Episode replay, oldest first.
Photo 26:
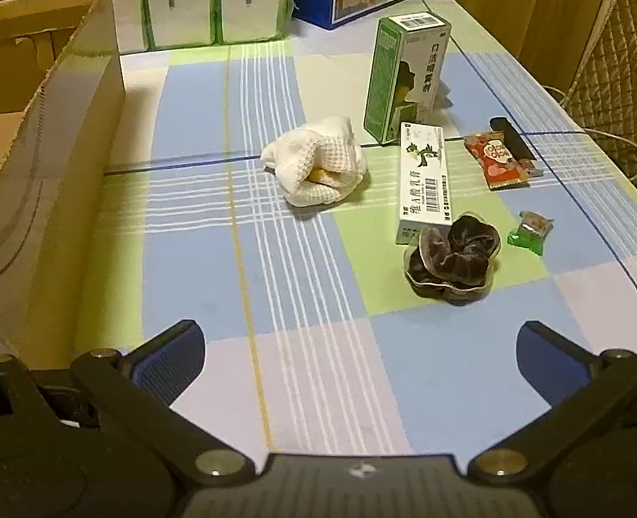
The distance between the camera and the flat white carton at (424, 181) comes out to 14.4 inches.
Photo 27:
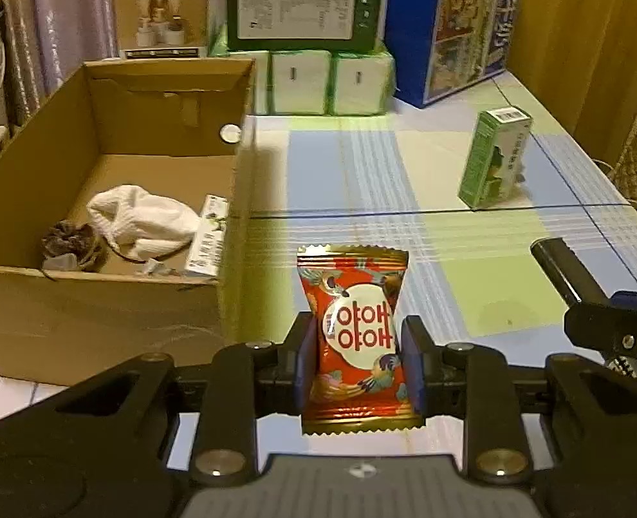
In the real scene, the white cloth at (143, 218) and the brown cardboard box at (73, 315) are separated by 6.8 inches, point to point.
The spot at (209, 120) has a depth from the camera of 21.4 inches.
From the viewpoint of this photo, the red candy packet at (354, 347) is 6.0 inches away.
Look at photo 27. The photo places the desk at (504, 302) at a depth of 17.0 inches.
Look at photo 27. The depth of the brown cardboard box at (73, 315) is 10.8 inches.
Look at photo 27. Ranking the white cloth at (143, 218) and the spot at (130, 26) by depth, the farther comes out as the spot at (130, 26).
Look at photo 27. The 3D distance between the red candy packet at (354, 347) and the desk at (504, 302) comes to 12.7 inches.
